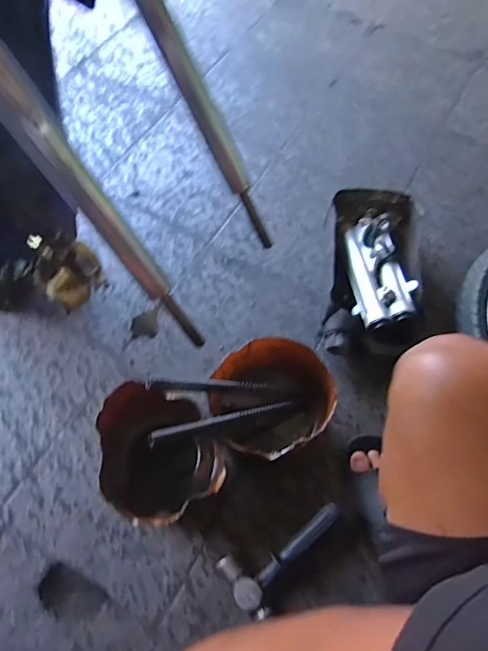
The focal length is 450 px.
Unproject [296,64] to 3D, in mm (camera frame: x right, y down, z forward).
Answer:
(139, -688, 1194)

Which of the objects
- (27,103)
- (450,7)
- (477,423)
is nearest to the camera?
(27,103)

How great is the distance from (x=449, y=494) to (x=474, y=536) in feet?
0.11

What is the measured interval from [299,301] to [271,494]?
35.9cm

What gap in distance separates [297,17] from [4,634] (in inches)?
59.06

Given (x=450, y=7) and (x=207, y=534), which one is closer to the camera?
(x=207, y=534)

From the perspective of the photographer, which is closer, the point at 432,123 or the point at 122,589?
the point at 122,589

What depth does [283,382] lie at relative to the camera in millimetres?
758

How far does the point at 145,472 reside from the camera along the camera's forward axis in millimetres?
654

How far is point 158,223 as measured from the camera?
953 millimetres

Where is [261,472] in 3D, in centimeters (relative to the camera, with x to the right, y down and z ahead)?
(2.9, 23.9, 73.5)

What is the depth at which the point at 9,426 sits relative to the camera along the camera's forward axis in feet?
2.48

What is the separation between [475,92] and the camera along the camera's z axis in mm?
1160

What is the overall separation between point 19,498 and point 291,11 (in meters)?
1.35

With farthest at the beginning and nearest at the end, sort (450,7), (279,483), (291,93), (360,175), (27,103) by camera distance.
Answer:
(450,7)
(291,93)
(360,175)
(279,483)
(27,103)

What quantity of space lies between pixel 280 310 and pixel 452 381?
0.53 m

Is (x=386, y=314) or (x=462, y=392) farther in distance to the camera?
(x=386, y=314)

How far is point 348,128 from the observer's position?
109.1 centimetres

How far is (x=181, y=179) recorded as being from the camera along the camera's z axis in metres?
1.00

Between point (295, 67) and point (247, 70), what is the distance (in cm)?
12.9

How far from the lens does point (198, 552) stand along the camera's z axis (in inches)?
26.85

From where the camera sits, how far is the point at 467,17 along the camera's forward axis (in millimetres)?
1329

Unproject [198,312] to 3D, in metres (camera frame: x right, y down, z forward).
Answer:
(-0.086, -0.024, 0.860)
